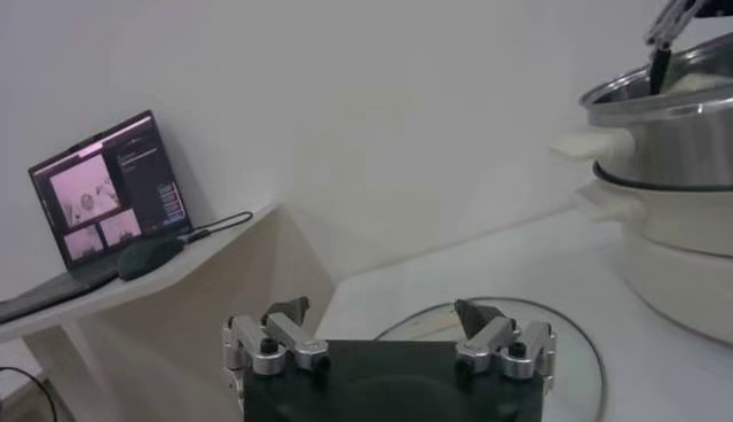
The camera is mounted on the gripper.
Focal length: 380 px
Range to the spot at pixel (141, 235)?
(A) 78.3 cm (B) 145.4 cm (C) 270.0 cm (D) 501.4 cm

(A)

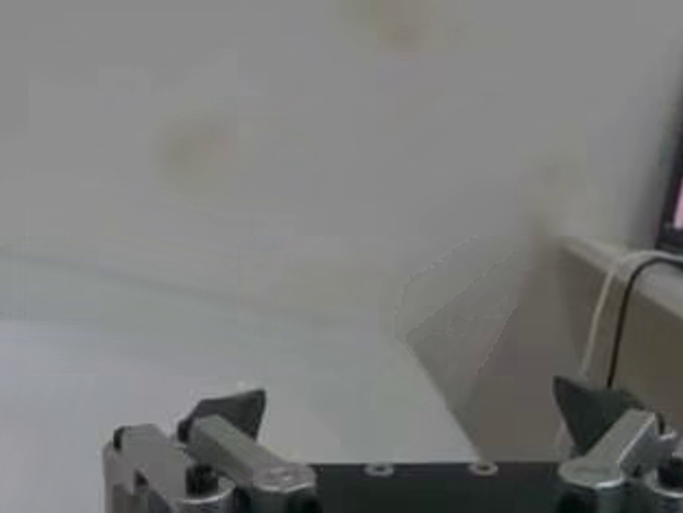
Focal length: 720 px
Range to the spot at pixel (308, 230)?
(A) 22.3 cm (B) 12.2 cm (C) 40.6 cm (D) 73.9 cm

(D)

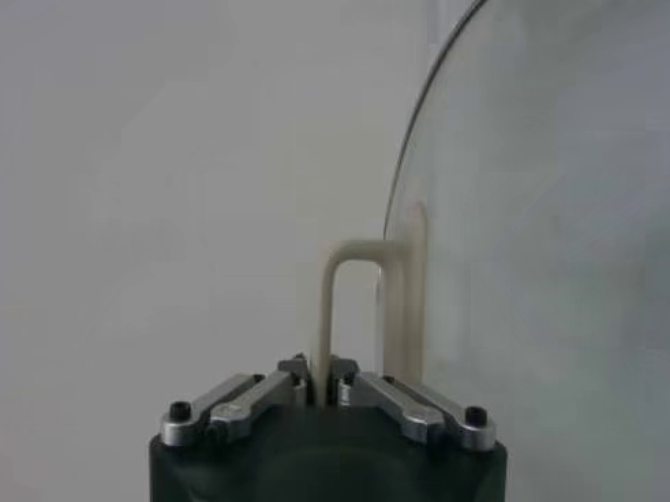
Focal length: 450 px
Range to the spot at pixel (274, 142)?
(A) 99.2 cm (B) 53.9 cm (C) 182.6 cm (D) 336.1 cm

(B)

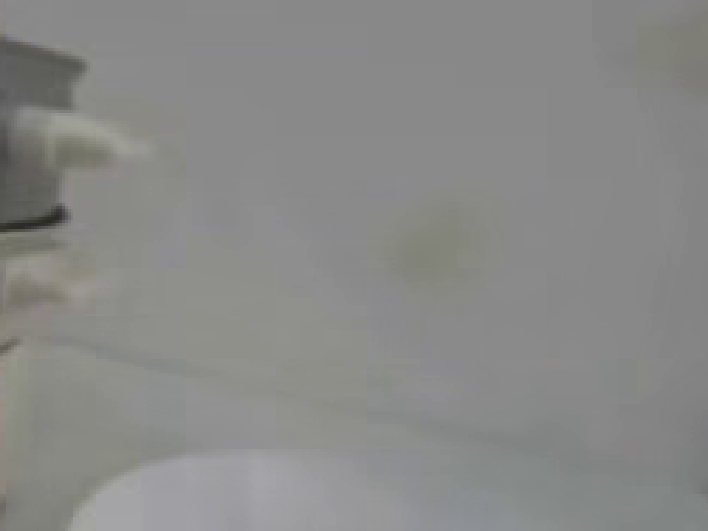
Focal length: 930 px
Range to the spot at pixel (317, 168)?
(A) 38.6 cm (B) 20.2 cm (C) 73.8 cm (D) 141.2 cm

(C)

